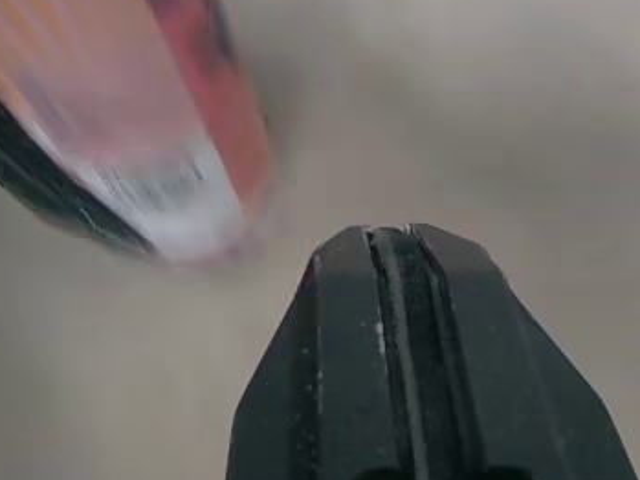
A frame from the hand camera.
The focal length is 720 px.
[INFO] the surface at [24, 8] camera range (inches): 5
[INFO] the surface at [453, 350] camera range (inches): 3
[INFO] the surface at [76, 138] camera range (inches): 7
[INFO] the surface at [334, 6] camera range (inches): 10
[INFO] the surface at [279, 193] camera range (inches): 9
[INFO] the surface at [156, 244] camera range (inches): 8
